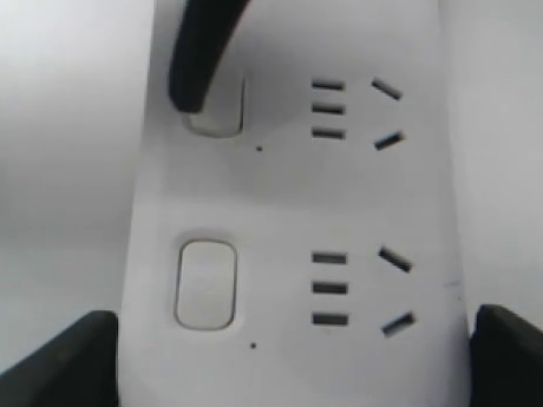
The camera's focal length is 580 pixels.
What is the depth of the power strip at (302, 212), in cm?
12.6
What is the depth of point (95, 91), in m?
0.155
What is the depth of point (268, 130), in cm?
12.9
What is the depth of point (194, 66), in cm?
10.1
